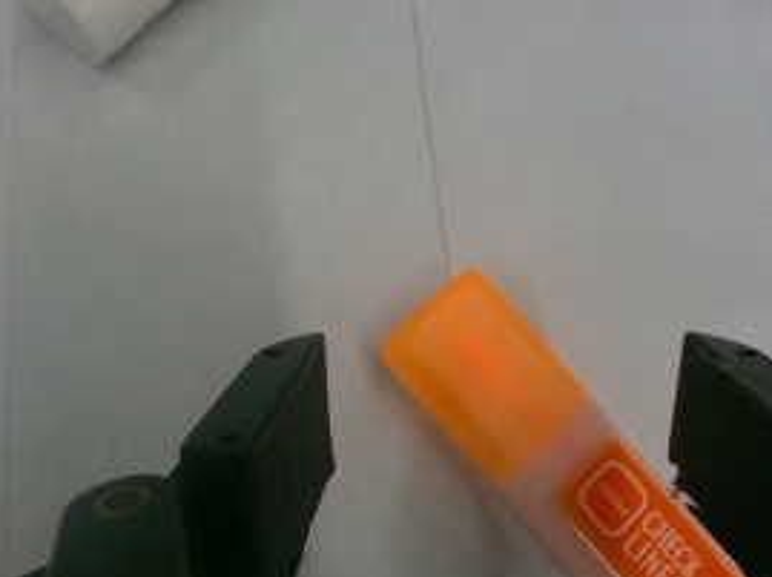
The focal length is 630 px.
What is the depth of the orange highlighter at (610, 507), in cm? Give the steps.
Real span ≈ 2.5 cm
Endpoints: (555, 556), (650, 473)
Span in pixels = sqrt((650 - 555)^2 + (556 - 473)^2) = 126 px
Distance from the camera = focal length * real span / span in pixels = 630 * 2.5 / 126 = 12.5 cm
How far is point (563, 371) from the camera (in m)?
0.12
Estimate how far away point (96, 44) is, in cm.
12.9
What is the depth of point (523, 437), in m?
0.12
